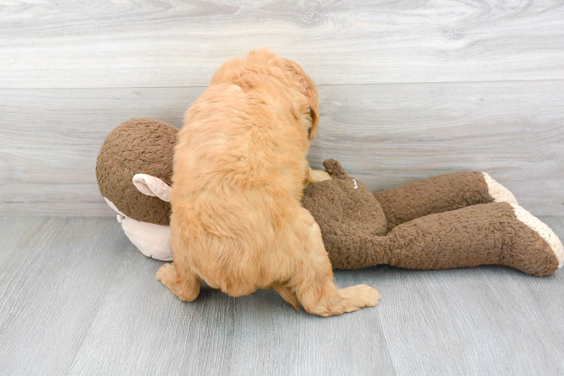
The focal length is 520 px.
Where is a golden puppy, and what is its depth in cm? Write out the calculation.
Location: (253, 191)
Edges: (237, 58), (262, 287)
Span in the image = sqrt((262 - 237)**2 + (287 - 58)**2) = 230 px
Physical span ~ 25.7 cm
Depth = focal length * physical span / span in the image = 520 * 25.7 / 230 = 58.1 cm
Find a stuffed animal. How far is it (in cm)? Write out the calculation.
Location: (140, 182)
Edges: (132, 119), (150, 256)
Span in the image = sqrt((150 - 132)**2 + (256 - 119)**2) = 138 px
Physical span ~ 18.3 cm
Depth = focal length * physical span / span in the image = 520 * 18.3 / 138 = 69.0 cm
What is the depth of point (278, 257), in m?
0.571
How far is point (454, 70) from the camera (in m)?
0.731
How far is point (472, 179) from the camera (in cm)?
74.3
